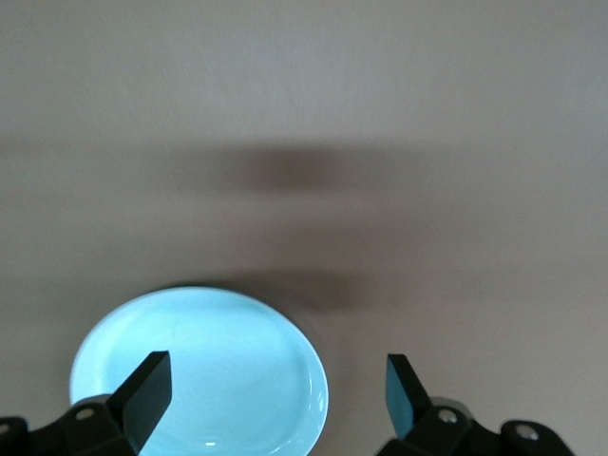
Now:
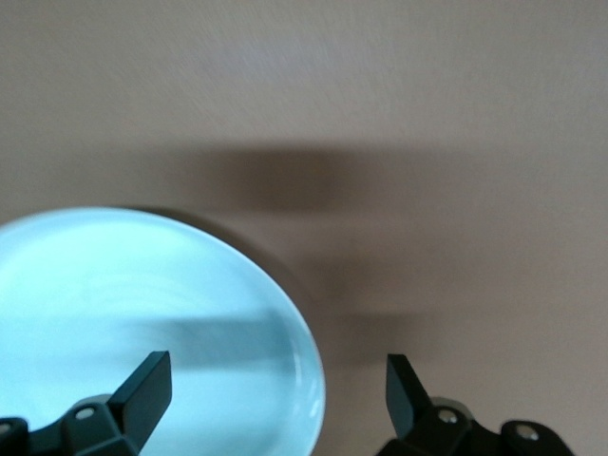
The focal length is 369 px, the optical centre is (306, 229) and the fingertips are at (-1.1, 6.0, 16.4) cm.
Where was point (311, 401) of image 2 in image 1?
[321, 400]
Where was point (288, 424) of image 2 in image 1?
[304, 416]
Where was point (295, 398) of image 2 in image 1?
[311, 398]
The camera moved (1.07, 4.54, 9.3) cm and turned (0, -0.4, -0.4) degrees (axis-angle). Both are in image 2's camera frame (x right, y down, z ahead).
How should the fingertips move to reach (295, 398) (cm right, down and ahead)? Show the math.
Match in image 1: (311, 398)
Lens distortion: small
Without the rotation = (311, 398) rotated by (0, 0.4, 0.4) degrees = (312, 398)
Disparity in x = 312 - 295 = 17 px
Pixels from centre = 312 - 306 = 6 px
Depth = (focal length · move right - pixels from centre · move ahead) / disparity = (369 · 1.07 - 6 · 9.3) / 17 = (394.83 - 55.8) / 17 = 339.03 / 17 = 19.9 cm
Right of the camera = (x - centre x) · depth / focal length = (295 - 306) · 19.9 / 369 = -0.6 cm
Down from the camera = (y - centre y) · depth / focal length = (398 - 229) · 19.9 / 369 = 9.1 cm
Offset = (right, down, depth) - fingertips = (-0.6, 9.1, 19.9) - (-1.1, 6.0, 16.4) = (0.5, 3.1, 3.5) cm
Between the fingers? no
